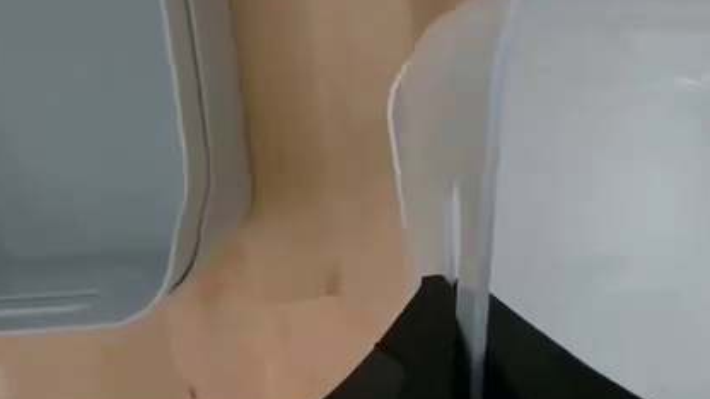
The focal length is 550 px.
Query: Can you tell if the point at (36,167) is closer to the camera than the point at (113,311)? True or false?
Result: False.
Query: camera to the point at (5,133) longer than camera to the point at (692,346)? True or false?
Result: True.
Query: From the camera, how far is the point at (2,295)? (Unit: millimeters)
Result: Looks like 216 mm.
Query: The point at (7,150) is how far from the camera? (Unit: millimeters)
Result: Looks like 274 mm.
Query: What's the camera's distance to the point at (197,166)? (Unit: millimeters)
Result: I'd estimate 201 mm.
